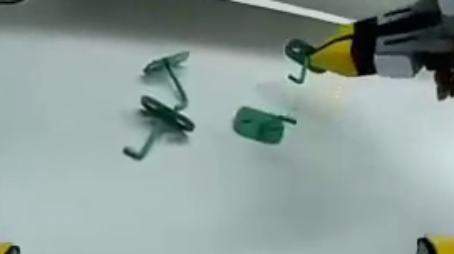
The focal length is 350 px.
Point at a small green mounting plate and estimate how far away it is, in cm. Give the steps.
Location: (258, 126)
Endpoints: (235, 120), (284, 132)
Span in the image = √((284 - 235)² + (132 - 120)²) = 50 px
Actual span ≈ 4.3 cm
Distance from the camera = focal length · actual span / span in the image = 350 · 4.3 / 50 = 30.1 cm
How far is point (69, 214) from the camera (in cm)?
19.6
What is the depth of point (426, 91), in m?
0.462
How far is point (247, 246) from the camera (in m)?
0.226
